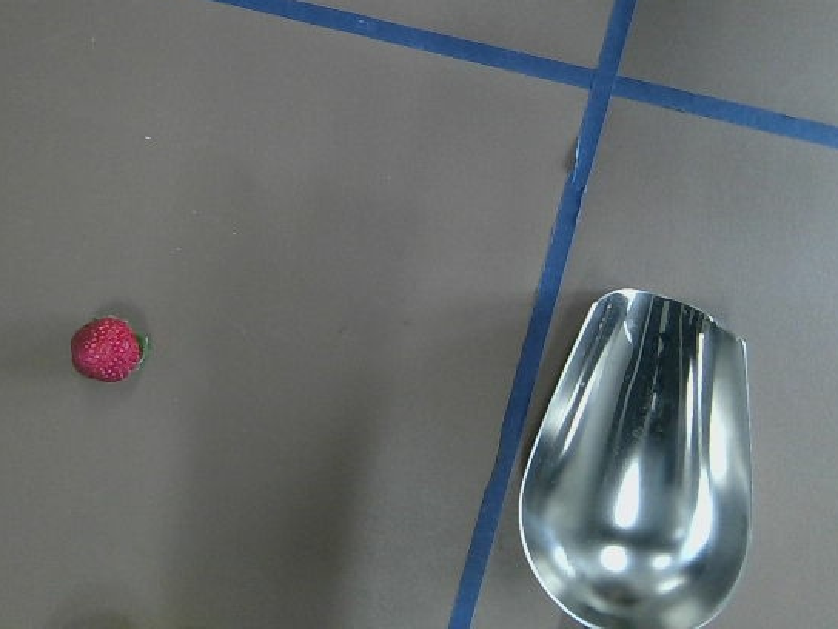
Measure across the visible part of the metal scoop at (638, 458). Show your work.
True span ~ 10.1 cm
Edges: (527, 458), (752, 458)
Span in pixels = 752 - 527 = 225 px
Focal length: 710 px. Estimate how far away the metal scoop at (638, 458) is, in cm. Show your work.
Depth = focal length * true span / span in pixels = 710 * 10.1 / 225 = 31.9 cm
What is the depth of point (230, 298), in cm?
36.0
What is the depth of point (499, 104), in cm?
35.2
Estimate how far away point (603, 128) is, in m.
0.348
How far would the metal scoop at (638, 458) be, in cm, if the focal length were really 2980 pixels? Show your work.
Depth = focal length * true span / span in pixels = 2980 * 10.1 / 225 = 133.8 cm
